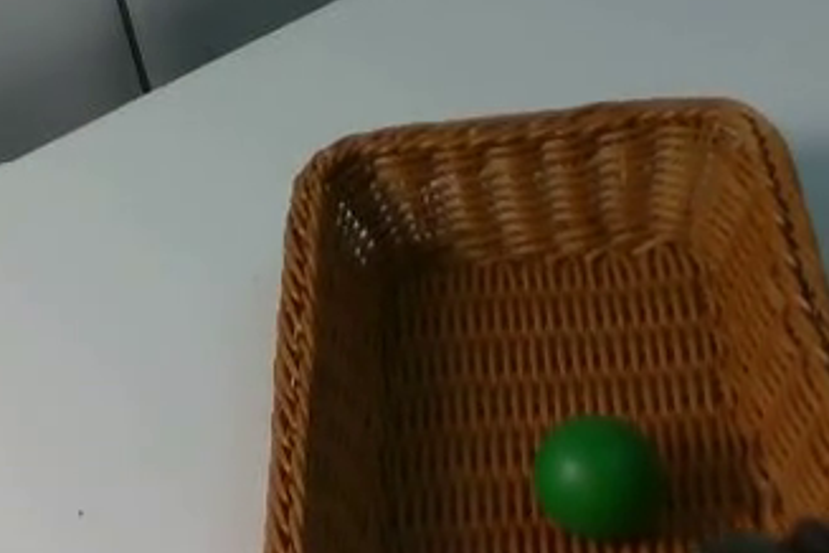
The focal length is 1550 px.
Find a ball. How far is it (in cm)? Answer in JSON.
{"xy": [597, 475], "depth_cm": 53.3}
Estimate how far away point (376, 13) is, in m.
0.866
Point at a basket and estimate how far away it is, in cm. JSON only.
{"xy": [282, 389], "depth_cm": 57.1}
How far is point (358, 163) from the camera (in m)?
0.669
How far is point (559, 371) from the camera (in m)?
0.617
